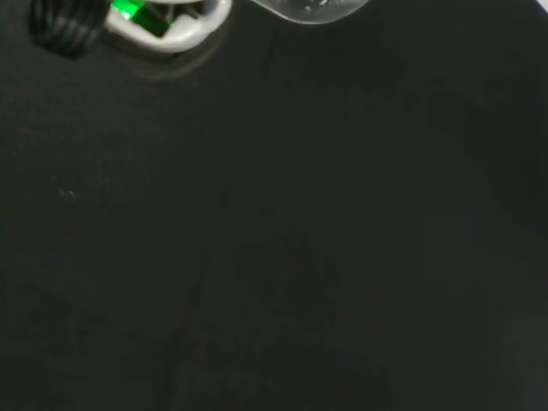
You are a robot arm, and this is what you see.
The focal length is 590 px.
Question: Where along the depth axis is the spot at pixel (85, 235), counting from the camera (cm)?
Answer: About 35.7 cm.

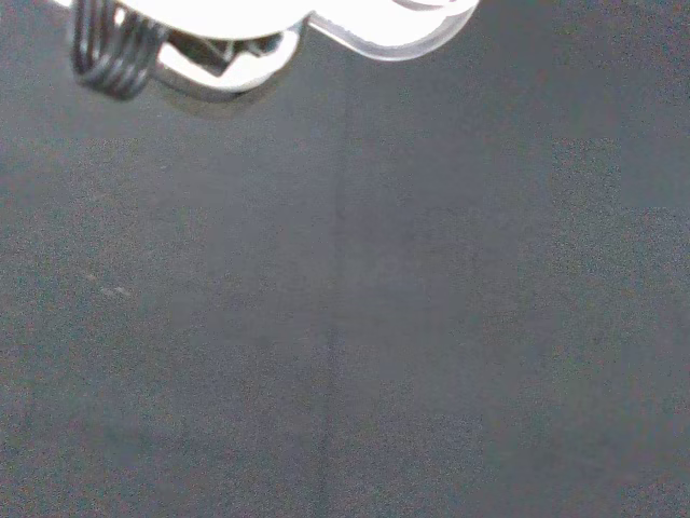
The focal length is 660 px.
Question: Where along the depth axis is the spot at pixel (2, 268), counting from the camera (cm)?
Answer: About 27.9 cm.

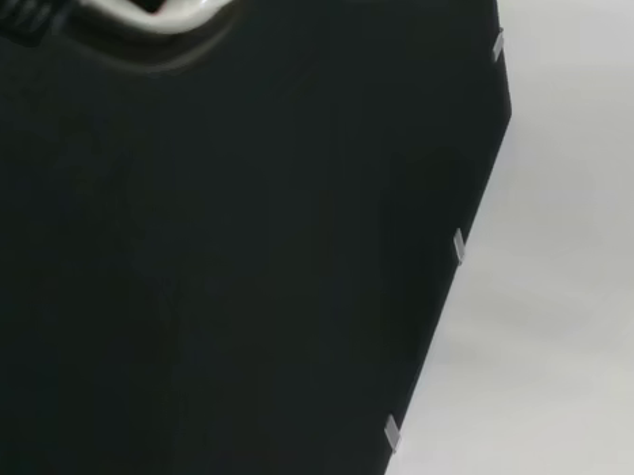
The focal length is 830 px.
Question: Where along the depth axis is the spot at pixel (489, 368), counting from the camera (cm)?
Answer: About 86.0 cm.

